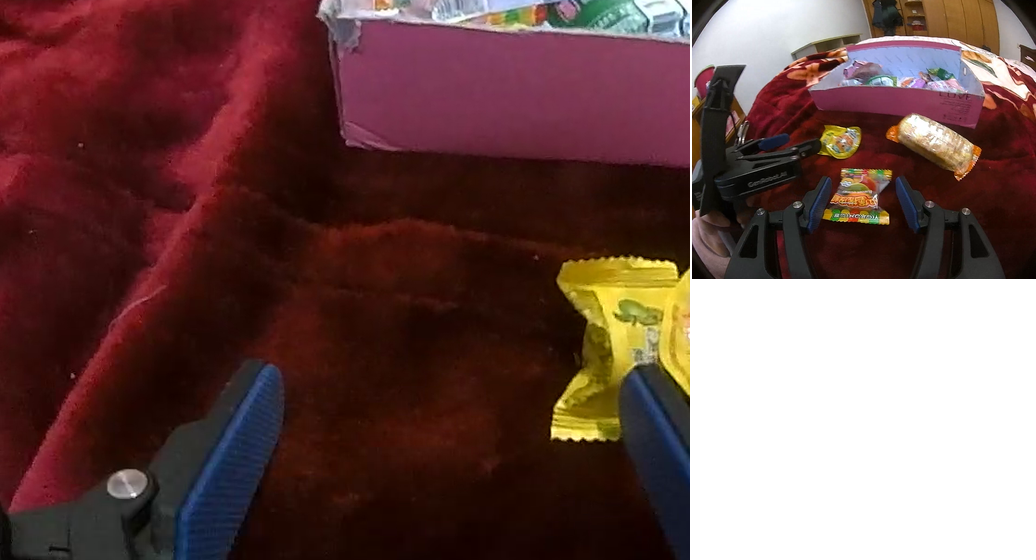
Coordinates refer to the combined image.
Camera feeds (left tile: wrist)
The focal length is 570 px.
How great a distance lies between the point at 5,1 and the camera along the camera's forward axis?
207 millimetres

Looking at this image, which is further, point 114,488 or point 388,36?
point 388,36

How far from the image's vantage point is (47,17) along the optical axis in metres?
0.22

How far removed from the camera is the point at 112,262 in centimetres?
15.4

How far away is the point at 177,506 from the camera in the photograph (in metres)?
0.08

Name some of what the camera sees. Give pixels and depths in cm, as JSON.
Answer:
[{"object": "blanket", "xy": [9, 107], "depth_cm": 16.9}, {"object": "pink box", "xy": [657, 134], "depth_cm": 14.5}]

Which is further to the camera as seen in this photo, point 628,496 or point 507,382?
point 507,382

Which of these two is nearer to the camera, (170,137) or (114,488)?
(114,488)

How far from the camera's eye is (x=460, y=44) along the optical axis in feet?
0.43

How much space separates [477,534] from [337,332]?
5.7 cm

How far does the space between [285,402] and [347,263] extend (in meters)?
0.04

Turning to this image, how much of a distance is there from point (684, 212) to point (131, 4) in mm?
230

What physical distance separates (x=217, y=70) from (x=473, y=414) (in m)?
0.15

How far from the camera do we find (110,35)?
196mm

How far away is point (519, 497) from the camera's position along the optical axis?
11.1 centimetres

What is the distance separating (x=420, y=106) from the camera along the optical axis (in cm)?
15.3

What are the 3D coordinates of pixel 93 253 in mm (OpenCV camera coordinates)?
(-73, -6, 153)

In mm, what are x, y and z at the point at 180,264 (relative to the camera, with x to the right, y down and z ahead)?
(-42, -3, 140)
